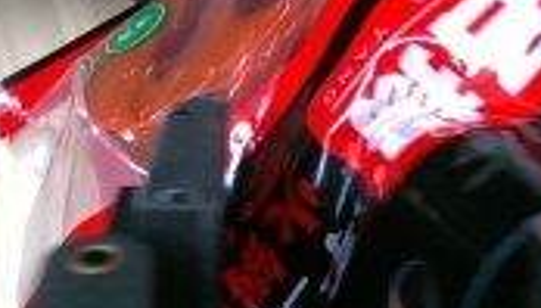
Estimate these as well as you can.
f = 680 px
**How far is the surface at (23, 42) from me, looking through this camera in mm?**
199 millimetres or so.

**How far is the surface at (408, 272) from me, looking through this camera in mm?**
76 millimetres or so.

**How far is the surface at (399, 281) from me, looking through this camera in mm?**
77 millimetres or so.

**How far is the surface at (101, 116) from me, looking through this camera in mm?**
136 millimetres or so.

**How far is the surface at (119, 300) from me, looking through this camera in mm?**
63 millimetres or so.

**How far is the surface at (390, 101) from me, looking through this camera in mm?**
84 millimetres or so.

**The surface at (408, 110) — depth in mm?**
82 millimetres.

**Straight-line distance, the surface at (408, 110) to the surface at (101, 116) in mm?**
approx 75 millimetres

